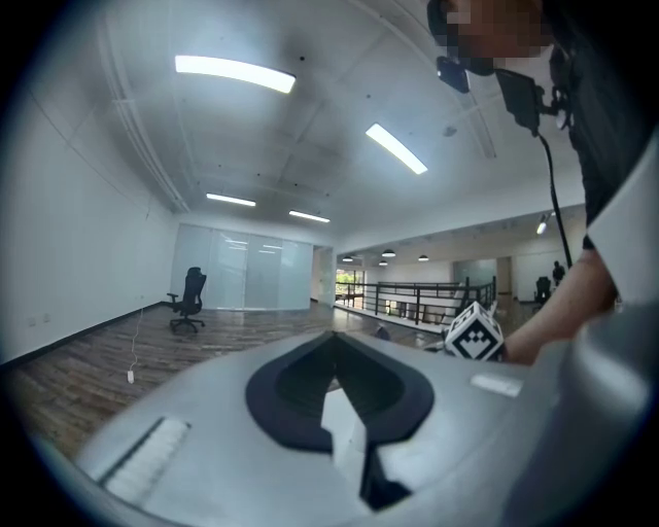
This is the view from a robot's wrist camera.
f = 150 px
<question>Check: point (199, 260) nearer than 5 m to camera? Write 1 for yes and 0 for no.</question>
<answer>1</answer>
<question>Where along the depth axis is point (347, 157), counting from the camera? Use meters.</question>
<answer>Maybe 2.88 m.</answer>
<question>Say the depth of point (328, 247). Use meters.</question>
<answer>Somewhere near 5.59 m.</answer>
<question>Estimate depth: point (313, 120). Use meters.</question>
<answer>I'd say 2.04 m.</answer>
<question>Please report the distance between the lens and point (419, 201). Use meters.</question>
<answer>The camera is 3.32 m from point (419, 201).</answer>
<question>I want to know how far point (313, 120) is from point (302, 332). Use meters.</question>
<answer>Just about 3.71 m.</answer>
<question>How far away does point (438, 227) sit from the point where this was shot? Use meters.</question>
<answer>I'd say 2.80 m.</answer>
<question>Next, the distance between point (438, 227) and point (328, 247). Use meters.</question>
<answer>I'd say 3.60 m.</answer>
